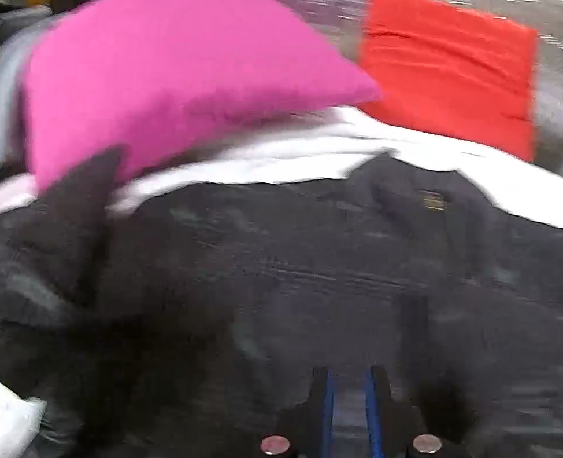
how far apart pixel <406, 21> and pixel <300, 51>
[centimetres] 44.8 centimetres.
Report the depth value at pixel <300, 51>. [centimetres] 36.8 centimetres.
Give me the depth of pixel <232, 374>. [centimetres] 18.6 centimetres.
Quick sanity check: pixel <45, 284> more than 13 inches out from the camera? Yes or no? No.
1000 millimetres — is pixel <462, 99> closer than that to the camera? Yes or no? Yes.
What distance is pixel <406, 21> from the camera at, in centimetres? 64.8 centimetres.
